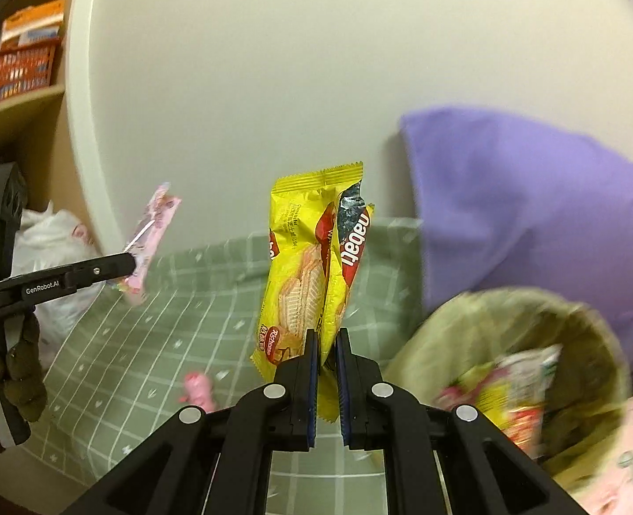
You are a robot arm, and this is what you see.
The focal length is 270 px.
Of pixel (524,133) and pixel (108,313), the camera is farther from pixel (108,313).
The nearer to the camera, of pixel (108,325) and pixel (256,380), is pixel (256,380).
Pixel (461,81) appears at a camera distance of 295 mm.
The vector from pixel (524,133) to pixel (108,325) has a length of 788 mm.
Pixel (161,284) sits 511 mm from the camera.
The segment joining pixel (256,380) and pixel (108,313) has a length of 378 mm.
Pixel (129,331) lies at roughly 408 mm from the camera.
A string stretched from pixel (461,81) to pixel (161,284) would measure 657 mm.
